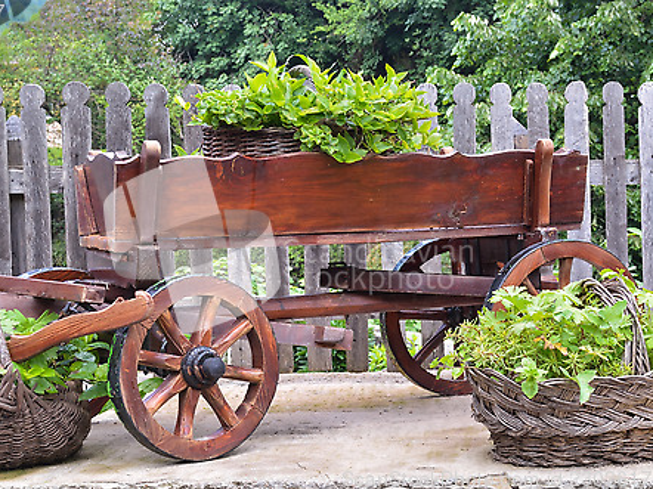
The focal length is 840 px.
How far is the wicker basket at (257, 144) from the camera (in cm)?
315.2
